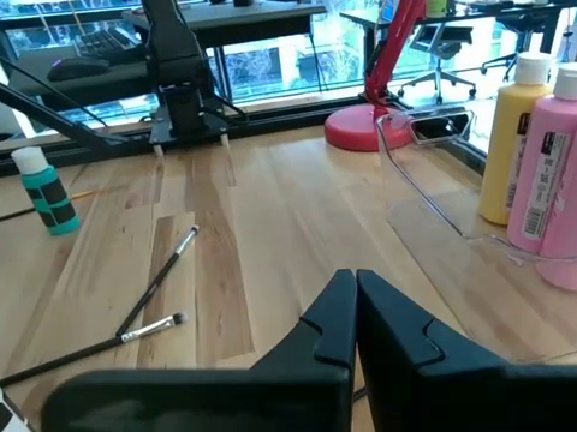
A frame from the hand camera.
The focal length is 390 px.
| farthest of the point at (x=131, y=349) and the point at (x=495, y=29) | the point at (x=495, y=29) |
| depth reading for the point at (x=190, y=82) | 24 inches |
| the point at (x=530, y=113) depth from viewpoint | 12 inches |
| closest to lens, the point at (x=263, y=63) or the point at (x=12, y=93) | the point at (x=12, y=93) |
